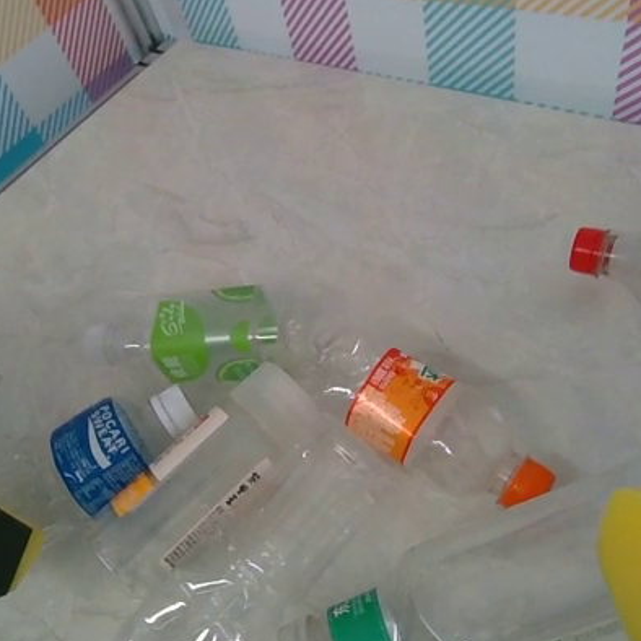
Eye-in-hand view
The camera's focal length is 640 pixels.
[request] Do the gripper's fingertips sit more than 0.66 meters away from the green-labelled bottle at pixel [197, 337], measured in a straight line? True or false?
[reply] False
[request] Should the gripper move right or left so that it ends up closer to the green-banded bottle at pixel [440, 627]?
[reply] Right
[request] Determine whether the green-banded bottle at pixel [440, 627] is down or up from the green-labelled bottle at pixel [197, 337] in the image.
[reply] Down
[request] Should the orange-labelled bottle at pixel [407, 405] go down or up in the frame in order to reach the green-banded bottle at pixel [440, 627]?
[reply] Down
